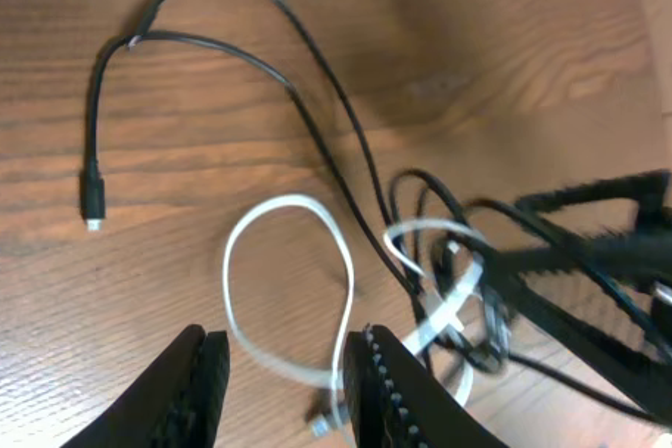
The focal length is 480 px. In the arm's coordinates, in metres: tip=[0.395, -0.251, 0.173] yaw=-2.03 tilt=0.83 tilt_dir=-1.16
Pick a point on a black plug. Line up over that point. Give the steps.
Black plug: pixel (93, 183)
Going straight down, the gripper lands at: (81, 288)
Offset right in the image ≈ 0.000 m
Offset up in the image ≈ 0.054 m
Image right, in the arm's axes = (cos(yaw), sin(yaw)) = (cos(-2.03), sin(-2.03)) = (-0.443, -0.896)
Image up, in the arm's axes = (-sin(yaw), cos(yaw)) = (0.896, -0.443)
Move = offset right × image right + offset up × image up = 0.000 × (-0.443, -0.896) + 0.054 × (0.896, -0.443) = (0.048, -0.024) m
Target = tip + move = (0.395, -0.251) + (0.048, -0.024) = (0.443, -0.275) m
Length of the move = √(0.048² + (-0.024)²) = 0.054 m
Lined up already (within 0.02 m)? 0.054 ≥ 0.02, so no
